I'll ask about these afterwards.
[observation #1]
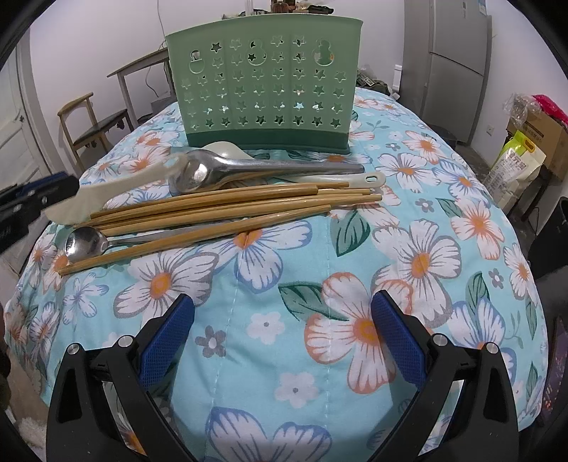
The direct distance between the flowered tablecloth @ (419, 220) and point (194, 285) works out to 15.7 centimeters.
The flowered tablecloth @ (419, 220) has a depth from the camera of 13.8 centimeters.
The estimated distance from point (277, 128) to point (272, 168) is 6.5 centimeters.
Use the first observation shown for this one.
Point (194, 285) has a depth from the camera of 11.3 centimeters.
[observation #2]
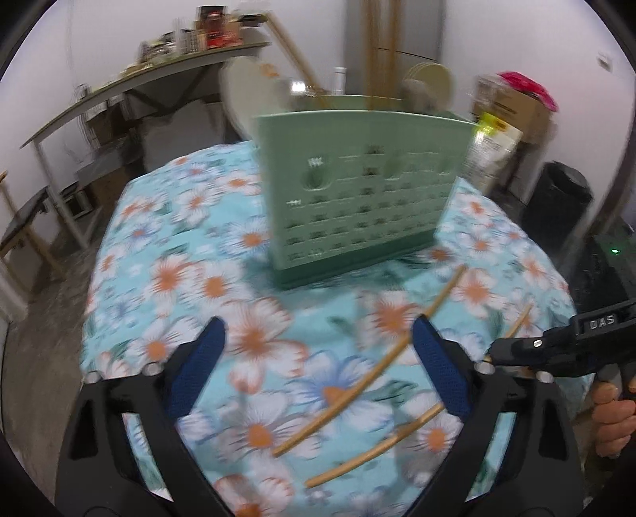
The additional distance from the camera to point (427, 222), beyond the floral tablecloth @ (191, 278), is 3.8 centimeters.
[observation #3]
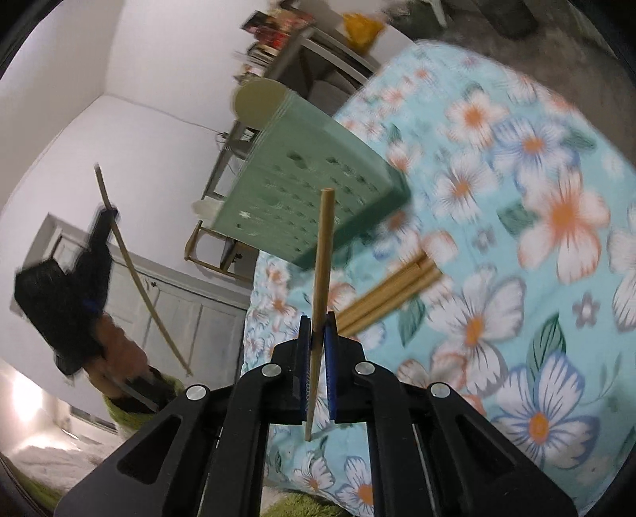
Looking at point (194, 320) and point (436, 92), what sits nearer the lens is point (436, 92).
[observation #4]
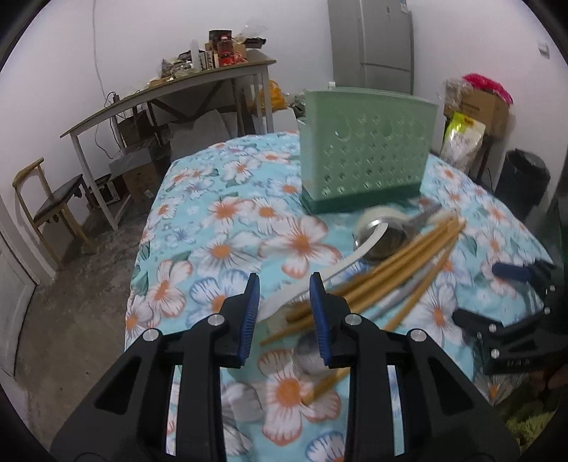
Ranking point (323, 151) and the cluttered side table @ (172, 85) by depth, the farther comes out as the cluttered side table @ (172, 85).
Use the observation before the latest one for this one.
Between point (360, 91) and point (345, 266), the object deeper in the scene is point (360, 91).
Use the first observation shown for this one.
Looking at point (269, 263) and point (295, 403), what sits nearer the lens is point (295, 403).
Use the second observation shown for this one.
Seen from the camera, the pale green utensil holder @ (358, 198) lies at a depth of 17.2 centimeters.
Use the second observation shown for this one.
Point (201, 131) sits 119.8 centimeters from the camera.
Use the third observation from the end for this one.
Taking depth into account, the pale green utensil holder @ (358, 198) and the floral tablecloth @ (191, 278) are 15.4 centimeters apart.
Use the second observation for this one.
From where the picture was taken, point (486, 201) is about 31.1 centimeters away.
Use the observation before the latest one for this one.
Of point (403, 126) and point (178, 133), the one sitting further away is point (178, 133).
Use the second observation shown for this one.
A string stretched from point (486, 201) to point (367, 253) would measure 24.9 centimeters.
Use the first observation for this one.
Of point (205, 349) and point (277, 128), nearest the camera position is point (205, 349).
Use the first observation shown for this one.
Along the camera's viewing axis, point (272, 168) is 16.8 centimeters out.
